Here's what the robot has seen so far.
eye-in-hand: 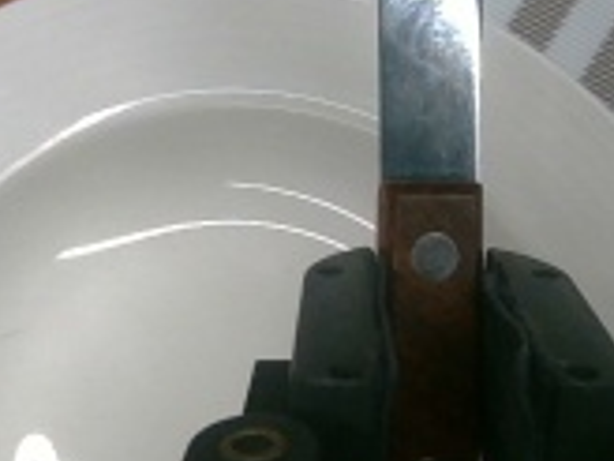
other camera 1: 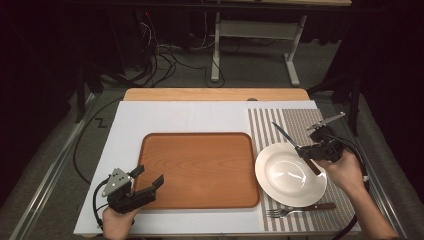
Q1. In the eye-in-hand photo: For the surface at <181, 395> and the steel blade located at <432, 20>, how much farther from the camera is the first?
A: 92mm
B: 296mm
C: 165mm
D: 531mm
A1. A

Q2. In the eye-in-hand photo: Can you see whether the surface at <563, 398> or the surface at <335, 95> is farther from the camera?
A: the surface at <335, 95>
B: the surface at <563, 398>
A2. A

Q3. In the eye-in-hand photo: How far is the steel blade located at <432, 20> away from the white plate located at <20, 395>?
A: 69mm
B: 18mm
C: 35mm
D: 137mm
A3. D

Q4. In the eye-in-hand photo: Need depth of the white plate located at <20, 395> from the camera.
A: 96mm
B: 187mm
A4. B

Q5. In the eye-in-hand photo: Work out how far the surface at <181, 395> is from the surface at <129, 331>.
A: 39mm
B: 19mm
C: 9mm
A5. B

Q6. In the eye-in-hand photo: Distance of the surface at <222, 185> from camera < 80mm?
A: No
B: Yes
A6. A

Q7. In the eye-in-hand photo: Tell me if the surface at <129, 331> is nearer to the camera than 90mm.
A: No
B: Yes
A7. A

